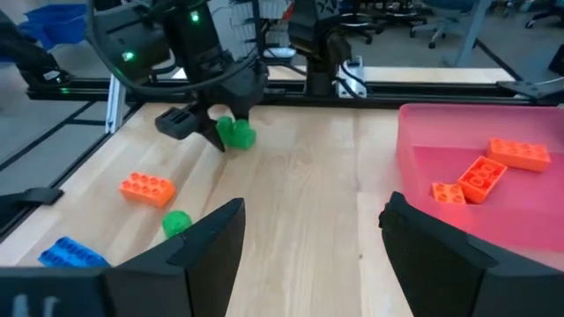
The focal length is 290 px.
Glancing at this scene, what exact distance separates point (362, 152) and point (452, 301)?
0.355 meters

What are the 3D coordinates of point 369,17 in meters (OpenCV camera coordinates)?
(1.033, -1.724, 3.418)

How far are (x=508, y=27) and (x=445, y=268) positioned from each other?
4138mm

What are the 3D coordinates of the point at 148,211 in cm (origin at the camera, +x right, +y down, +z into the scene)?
(-16.8, 6.4, 35.2)

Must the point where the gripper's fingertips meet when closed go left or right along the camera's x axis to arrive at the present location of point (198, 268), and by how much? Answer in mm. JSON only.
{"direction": "left", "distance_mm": 30}

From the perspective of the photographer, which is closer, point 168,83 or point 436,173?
point 436,173

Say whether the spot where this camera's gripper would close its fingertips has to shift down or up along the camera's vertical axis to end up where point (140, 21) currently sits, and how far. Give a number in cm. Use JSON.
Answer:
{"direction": "up", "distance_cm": 15.9}

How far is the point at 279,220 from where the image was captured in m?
0.329

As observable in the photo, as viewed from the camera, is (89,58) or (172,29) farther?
(89,58)

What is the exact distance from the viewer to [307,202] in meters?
0.347

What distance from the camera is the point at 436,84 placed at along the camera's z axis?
20.39 inches

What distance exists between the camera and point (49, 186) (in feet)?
1.294

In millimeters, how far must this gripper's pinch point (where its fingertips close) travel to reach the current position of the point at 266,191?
259

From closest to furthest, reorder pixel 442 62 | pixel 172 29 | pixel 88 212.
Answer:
pixel 172 29
pixel 88 212
pixel 442 62

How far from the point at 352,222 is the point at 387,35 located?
3449mm

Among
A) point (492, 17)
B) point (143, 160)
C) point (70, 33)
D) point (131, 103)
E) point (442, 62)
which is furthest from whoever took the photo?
point (492, 17)

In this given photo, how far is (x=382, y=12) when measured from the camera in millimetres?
3402

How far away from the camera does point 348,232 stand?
31.1 centimetres

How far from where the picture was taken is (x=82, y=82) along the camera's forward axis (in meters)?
0.614

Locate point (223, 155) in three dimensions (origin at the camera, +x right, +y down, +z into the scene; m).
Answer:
(-0.090, -0.007, 0.426)

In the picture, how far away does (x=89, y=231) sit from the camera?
1.097 ft

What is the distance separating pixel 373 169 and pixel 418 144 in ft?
0.285

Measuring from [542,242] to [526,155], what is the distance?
0.128 m

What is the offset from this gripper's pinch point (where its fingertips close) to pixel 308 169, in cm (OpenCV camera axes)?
(2.4, -0.6, 28.2)

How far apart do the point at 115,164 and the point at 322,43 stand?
37.0 centimetres

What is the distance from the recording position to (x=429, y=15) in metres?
3.230
